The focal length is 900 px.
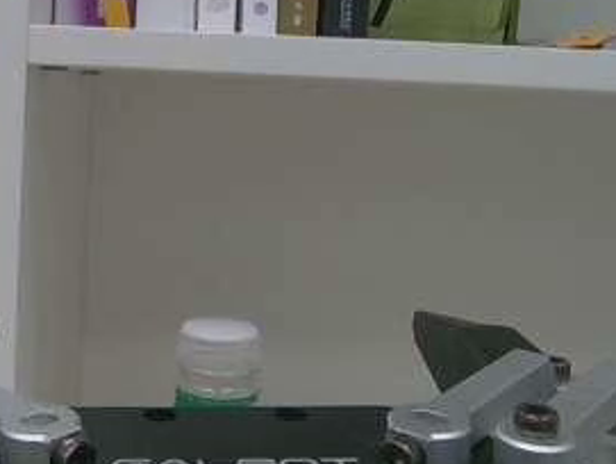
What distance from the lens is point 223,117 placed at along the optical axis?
2.071 ft

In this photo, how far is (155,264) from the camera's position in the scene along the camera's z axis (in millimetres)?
642

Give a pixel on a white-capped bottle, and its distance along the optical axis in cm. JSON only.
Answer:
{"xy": [219, 362], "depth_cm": 43.4}

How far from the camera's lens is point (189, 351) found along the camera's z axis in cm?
43.4

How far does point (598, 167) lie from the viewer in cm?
66.9

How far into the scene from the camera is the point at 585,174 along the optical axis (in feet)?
2.19

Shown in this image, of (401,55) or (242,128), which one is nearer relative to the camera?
(401,55)

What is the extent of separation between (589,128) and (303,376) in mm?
266

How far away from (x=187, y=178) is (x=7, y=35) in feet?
0.87

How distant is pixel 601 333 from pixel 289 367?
22.1 centimetres

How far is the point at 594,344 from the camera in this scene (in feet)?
2.26

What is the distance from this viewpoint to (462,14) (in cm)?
51.2

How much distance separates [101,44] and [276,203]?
0.27 meters

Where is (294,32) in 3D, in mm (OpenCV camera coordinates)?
(-7, -98, 443)

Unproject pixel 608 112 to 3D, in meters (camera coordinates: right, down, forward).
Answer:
(0.206, -0.085, 0.663)

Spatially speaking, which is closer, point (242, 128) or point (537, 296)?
point (242, 128)

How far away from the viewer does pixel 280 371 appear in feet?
2.18

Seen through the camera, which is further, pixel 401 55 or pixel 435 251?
pixel 435 251
